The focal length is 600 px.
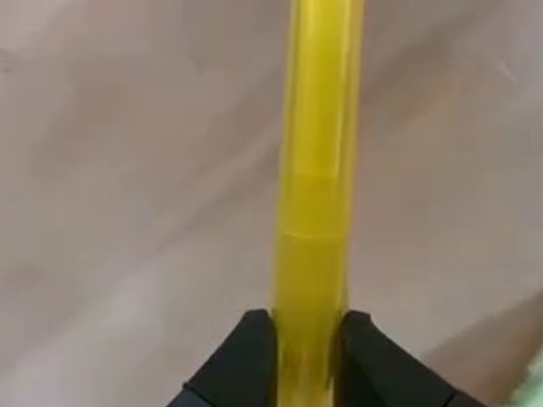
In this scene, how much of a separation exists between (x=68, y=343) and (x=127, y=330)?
20 mm

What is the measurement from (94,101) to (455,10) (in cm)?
9.8

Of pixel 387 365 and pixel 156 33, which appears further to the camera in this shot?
pixel 156 33

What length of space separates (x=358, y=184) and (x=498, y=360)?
0.063 metres

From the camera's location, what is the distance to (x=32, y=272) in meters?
0.176

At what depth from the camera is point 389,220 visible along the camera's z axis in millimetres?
161

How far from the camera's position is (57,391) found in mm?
182

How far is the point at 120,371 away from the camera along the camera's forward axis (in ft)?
0.584

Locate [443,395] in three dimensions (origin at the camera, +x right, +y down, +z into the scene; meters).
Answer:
(0.021, 0.024, 0.073)

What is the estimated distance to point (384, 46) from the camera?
15.4cm

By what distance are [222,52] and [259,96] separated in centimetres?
1.5

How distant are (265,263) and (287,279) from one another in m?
0.073

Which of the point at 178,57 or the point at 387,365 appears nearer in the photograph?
the point at 387,365

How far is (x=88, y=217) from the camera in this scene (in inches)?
6.72

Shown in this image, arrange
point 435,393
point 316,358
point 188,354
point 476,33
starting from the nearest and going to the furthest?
point 435,393 → point 316,358 → point 476,33 → point 188,354

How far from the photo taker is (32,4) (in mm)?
163

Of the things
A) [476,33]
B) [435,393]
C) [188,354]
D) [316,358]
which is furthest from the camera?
[188,354]

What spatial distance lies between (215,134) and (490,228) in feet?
0.255

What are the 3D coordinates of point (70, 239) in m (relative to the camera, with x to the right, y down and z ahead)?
(-0.059, 0.011, 0.173)

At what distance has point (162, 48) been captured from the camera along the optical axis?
161 mm

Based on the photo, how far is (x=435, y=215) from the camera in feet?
0.523

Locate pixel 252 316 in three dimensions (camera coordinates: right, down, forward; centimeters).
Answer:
(-0.3, 2.0, 10.2)

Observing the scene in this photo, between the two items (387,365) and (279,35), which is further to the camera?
(279,35)
